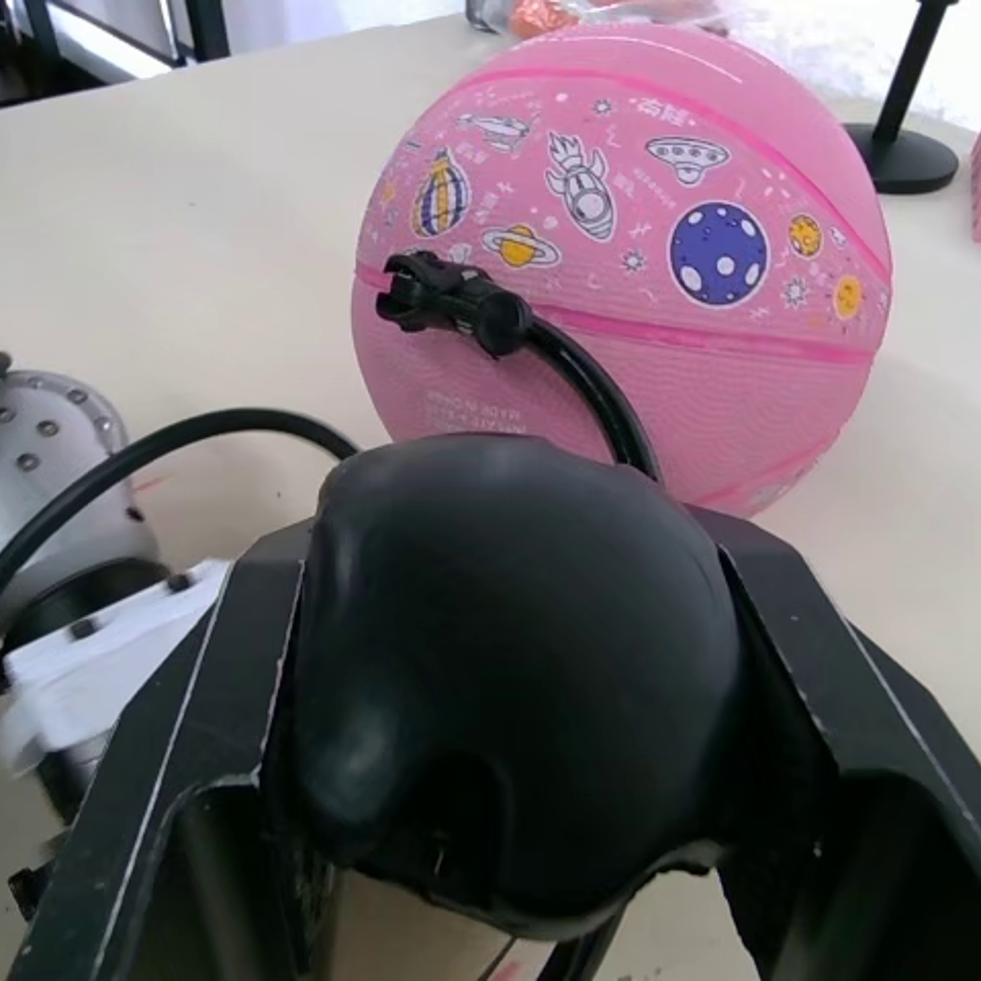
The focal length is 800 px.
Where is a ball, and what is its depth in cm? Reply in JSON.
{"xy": [644, 178], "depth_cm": 20.0}
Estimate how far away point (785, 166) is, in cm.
20.6
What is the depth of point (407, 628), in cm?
6.2
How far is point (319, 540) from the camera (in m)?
0.070
